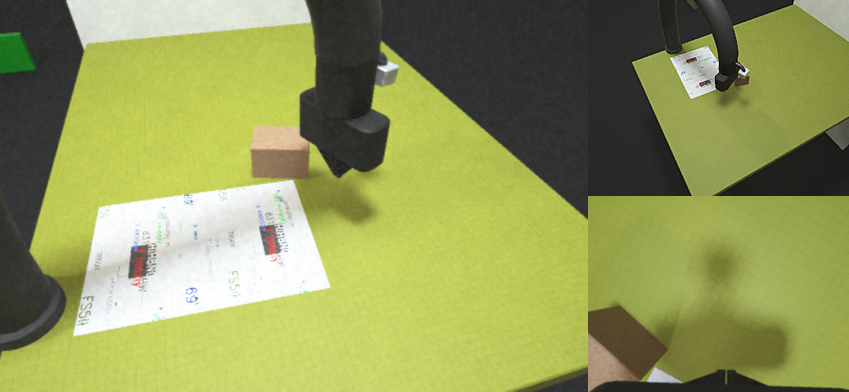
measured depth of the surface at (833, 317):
0.165 meters.
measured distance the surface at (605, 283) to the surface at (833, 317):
0.229 meters.
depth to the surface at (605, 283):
0.173 meters.
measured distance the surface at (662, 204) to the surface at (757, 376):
0.194 meters.
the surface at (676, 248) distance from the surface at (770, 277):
0.096 meters.
